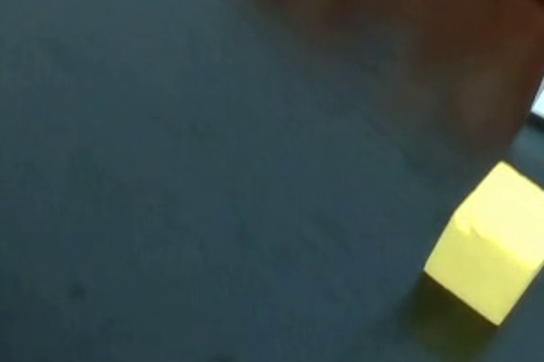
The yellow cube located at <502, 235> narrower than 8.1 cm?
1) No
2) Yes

2)

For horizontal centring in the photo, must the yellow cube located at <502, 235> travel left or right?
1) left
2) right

1)

